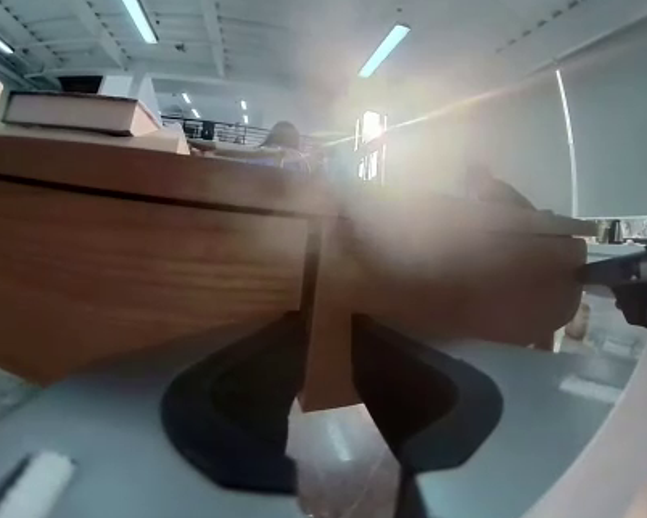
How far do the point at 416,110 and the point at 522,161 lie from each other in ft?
8.66

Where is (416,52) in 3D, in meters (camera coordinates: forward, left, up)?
(2.506, -1.365, 2.868)

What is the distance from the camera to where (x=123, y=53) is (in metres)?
2.46

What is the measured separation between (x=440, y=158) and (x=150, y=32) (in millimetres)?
4935

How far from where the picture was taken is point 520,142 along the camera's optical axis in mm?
2432

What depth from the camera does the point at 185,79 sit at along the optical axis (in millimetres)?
3144

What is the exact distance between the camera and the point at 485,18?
1.60m

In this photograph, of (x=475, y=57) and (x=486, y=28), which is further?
(x=475, y=57)

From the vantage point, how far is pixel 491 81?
8.112ft

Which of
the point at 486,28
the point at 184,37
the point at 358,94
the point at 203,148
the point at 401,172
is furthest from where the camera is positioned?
the point at 401,172

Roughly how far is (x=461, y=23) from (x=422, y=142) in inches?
95.47

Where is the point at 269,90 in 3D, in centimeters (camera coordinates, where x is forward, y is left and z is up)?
(363.0, 100.9, 299.8)

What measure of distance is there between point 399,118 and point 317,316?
5.39 m

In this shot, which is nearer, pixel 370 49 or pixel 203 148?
pixel 203 148

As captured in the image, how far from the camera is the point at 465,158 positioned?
3.41 metres

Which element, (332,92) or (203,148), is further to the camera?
(332,92)

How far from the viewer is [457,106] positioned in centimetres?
326.1

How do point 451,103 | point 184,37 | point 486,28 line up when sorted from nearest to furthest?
point 486,28 → point 184,37 → point 451,103

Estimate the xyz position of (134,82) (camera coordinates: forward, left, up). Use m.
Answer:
(2.808, 3.353, 2.823)

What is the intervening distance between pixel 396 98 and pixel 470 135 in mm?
1706

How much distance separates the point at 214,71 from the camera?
3127 mm

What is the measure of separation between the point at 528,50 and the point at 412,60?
1.68 metres

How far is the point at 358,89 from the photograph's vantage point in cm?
375.9
